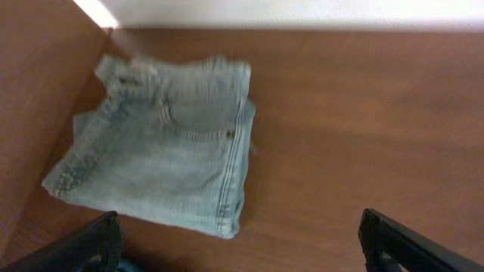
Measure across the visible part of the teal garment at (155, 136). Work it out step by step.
Actual span: about 20.5 cm
Edges: (138, 217), (172, 64)
Apparent span = sqrt((172 - 138)^2 + (217 - 64)^2) = 157 px
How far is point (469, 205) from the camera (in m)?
0.227
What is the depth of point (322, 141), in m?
0.285
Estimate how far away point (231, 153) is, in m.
0.254
